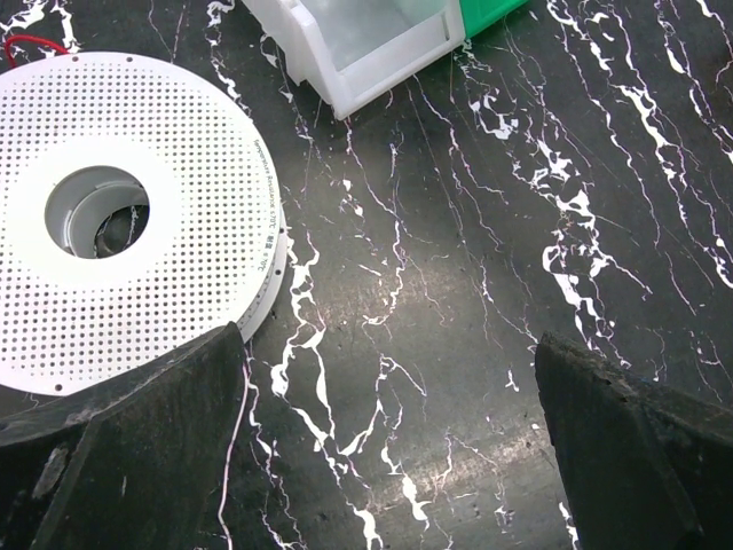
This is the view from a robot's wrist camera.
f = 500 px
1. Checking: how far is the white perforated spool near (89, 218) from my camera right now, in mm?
323
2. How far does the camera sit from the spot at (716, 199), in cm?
39.3
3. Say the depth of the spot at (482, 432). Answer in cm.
33.4
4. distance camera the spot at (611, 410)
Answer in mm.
95
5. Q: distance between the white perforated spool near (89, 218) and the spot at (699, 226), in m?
0.451
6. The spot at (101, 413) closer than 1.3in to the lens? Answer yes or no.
No.
